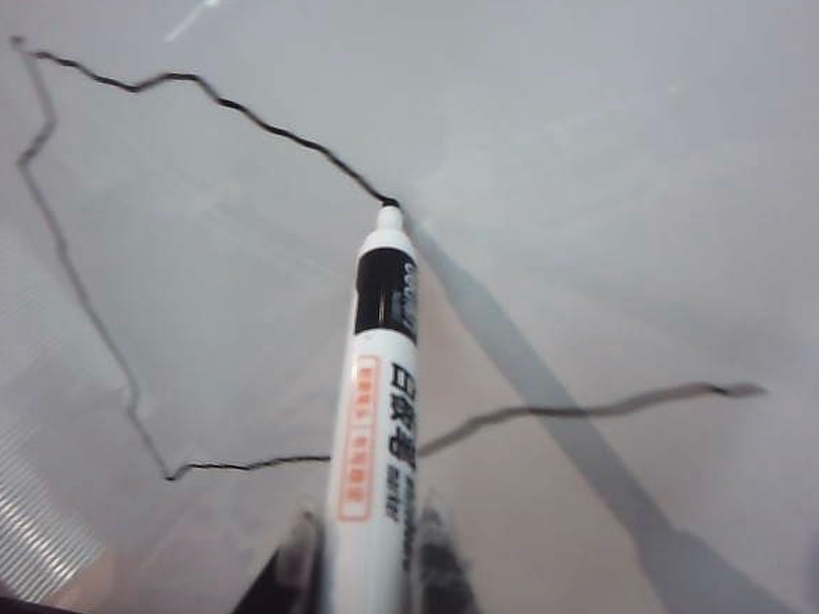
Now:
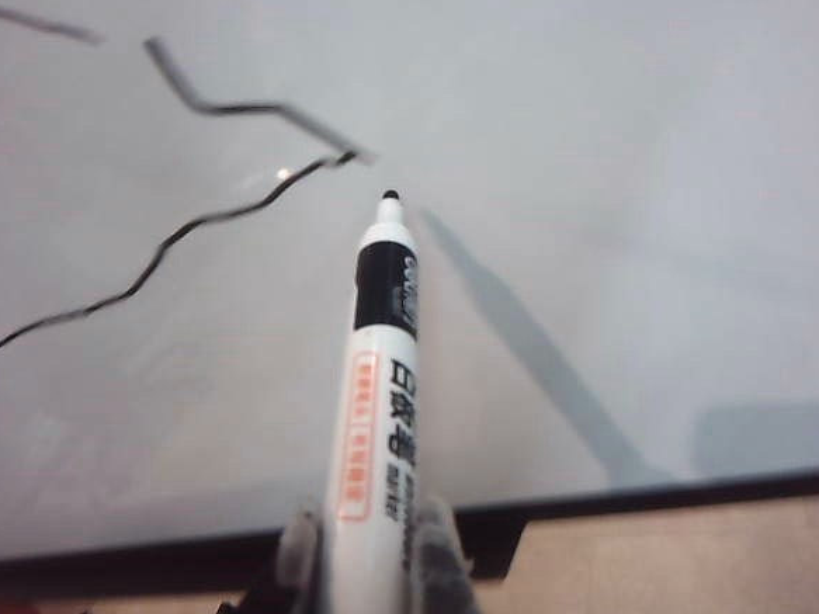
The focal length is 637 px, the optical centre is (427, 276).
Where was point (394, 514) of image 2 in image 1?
on the gripper
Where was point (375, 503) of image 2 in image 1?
moved
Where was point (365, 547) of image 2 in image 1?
moved
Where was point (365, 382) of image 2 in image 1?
moved
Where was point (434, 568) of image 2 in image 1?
on the gripper
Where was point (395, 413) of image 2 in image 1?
on the gripper
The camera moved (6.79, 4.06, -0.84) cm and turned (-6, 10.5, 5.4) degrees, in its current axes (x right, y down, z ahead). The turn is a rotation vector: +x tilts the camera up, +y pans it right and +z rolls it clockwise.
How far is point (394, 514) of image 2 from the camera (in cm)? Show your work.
Match in image 1: it moves with the camera, so can't triangulate
Depth by eye: about 9.3 cm
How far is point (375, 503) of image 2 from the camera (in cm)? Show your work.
Match in image 1: it moved, so can't triangulate
Depth by eye: about 9.4 cm
